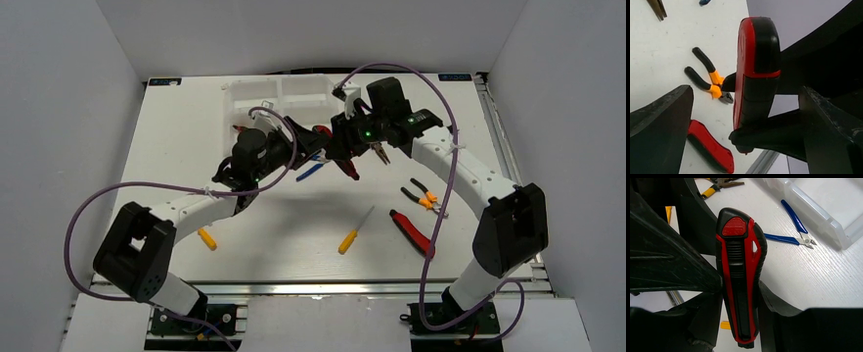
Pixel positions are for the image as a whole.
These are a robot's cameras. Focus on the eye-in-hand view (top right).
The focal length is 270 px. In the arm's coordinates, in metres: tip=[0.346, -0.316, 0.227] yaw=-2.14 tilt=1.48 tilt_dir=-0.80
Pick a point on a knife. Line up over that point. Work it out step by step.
Knife: at (756, 73)
Going straight down, the gripper lands at: (739, 92)
Offset right in the image: about -0.029 m (measured in the arm's xy plane; from this camera angle, the point appears right of the landing spot)
Offset up in the image: about -0.003 m
Image right, in the arm's axes = (cos(yaw), sin(yaw)) = (cos(-2.14), sin(-2.14)) = (-0.539, -0.842)
Image up, in the arm's axes = (-sin(yaw), cos(yaw)) = (0.842, -0.539)
Move = offset right * image right + offset up * image up = -0.029 * (-0.539, -0.842) + (-0.003) * (0.842, -0.539) = (0.013, 0.026) m
New position = tip + move = (0.346, -0.316) + (0.013, 0.026) = (0.359, -0.290) m
Length of the move = sqrt(0.013^2 + 0.026^2) = 0.029 m
Lined up to begin with (within 0.02 m)? 0.029 >= 0.02, so no
